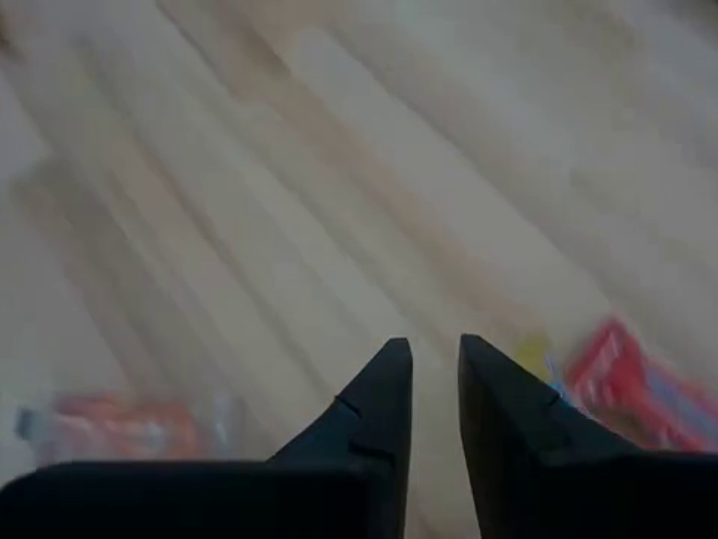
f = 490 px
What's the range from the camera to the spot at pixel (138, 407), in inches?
6.4 in.
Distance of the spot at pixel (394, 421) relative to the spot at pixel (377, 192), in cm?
12.3 cm.
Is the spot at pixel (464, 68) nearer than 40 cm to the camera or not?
Yes.
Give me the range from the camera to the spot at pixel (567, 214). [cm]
17.1 cm.
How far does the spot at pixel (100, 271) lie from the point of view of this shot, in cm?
18.0 cm.
